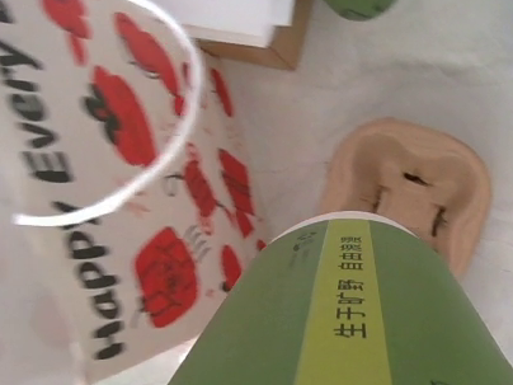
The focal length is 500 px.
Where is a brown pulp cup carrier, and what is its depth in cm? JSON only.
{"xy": [398, 169], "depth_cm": 35.7}
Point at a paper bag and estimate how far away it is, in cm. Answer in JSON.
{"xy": [79, 76], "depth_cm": 22.8}
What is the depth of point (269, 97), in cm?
42.7
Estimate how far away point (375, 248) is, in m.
0.113
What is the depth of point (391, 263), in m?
0.107
